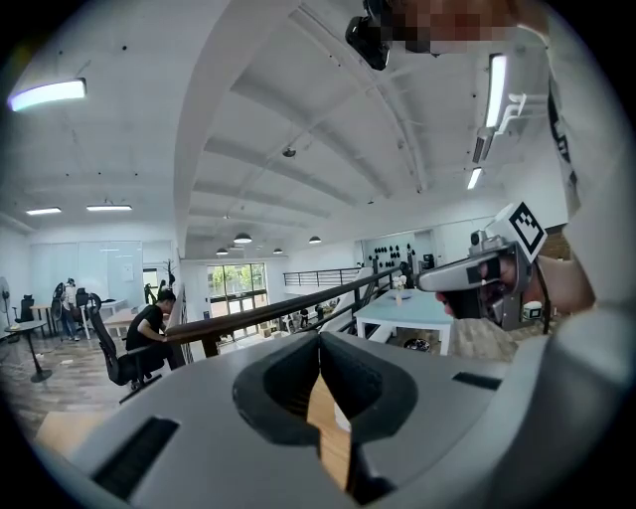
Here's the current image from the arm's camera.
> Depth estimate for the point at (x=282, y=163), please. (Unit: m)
3.334 metres
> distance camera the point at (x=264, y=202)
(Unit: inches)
188.5 inches
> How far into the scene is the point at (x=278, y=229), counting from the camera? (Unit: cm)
739.0 centimetres
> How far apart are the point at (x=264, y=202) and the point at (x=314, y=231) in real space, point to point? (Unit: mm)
3139 millimetres
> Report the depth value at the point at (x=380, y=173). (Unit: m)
3.831 metres
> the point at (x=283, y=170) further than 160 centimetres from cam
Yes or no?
yes
